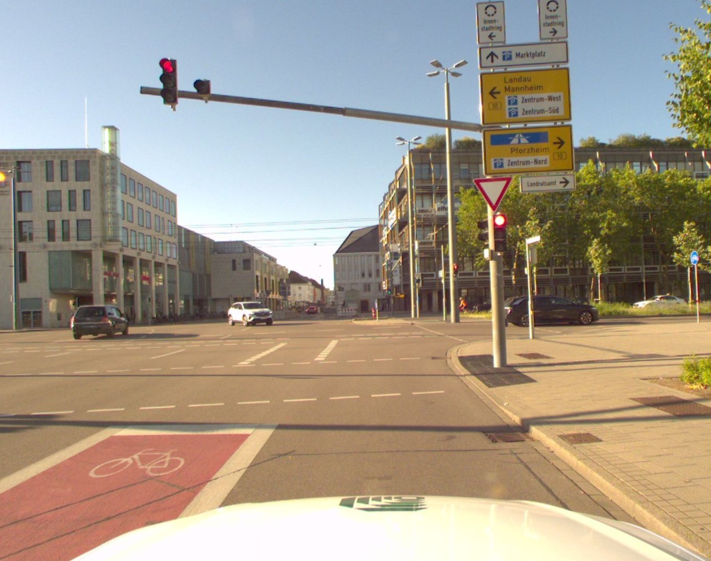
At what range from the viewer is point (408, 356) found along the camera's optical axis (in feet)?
45.1

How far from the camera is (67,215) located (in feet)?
207

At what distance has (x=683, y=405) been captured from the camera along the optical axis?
20.4ft

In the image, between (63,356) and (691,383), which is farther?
(63,356)

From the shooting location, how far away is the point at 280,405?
25.2 ft

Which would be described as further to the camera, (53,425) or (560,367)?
(560,367)

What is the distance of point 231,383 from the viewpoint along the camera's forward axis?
9.86 metres

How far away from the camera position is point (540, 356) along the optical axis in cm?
1264

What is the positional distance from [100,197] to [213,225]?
37.6 meters

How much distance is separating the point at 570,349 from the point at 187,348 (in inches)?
497

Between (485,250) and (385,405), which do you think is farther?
(485,250)

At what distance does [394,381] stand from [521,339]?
9704mm

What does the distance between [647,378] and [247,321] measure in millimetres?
27996

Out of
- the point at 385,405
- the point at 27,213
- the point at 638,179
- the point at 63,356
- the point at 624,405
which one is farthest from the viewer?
the point at 27,213

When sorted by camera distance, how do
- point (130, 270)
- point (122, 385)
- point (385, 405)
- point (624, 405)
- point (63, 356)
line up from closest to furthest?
1. point (624, 405)
2. point (385, 405)
3. point (122, 385)
4. point (63, 356)
5. point (130, 270)

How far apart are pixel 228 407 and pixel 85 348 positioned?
48.3ft

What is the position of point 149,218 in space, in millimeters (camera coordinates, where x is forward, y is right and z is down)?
(78496, -30165, -8967)

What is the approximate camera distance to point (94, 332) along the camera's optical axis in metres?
24.4

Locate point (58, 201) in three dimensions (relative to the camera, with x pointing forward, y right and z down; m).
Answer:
(63.08, -34.75, -9.10)

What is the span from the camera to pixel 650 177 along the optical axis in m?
56.0

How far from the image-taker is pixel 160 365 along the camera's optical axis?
517 inches

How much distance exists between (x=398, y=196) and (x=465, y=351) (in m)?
54.4

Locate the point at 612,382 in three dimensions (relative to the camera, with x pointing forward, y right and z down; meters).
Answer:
(8.23, 4.18, 1.64)
